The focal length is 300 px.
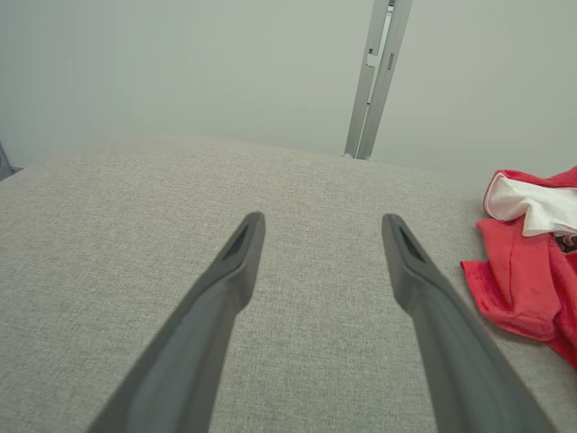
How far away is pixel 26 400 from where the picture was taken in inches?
6.68

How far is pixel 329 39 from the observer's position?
638mm

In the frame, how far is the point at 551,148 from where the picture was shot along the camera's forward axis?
71.5 cm

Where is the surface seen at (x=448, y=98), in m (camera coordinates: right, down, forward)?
(0.400, -0.295, 0.679)

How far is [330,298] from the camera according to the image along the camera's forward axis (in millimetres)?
228

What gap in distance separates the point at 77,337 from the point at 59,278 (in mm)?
60

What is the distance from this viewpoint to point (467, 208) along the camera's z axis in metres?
0.346

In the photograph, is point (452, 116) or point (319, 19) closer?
point (319, 19)

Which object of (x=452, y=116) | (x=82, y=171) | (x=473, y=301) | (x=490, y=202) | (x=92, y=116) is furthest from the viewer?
(x=92, y=116)

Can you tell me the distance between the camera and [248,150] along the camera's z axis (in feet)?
1.469

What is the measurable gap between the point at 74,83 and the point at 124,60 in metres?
0.164

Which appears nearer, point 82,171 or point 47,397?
point 47,397

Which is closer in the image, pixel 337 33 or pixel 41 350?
pixel 41 350

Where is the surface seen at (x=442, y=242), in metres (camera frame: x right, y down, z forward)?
(0.158, 0.026, 0.288)

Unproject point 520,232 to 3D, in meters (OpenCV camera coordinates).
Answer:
(0.212, 0.015, 0.247)

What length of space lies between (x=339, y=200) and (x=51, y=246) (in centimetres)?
27.4

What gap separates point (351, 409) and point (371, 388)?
18mm

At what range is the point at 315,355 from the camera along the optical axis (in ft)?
0.638

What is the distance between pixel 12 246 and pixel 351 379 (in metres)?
0.292

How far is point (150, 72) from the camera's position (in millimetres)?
734

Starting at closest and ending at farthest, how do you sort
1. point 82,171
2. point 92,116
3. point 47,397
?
1. point 47,397
2. point 82,171
3. point 92,116

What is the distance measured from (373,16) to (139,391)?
0.750 meters

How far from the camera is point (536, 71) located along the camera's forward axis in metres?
0.616
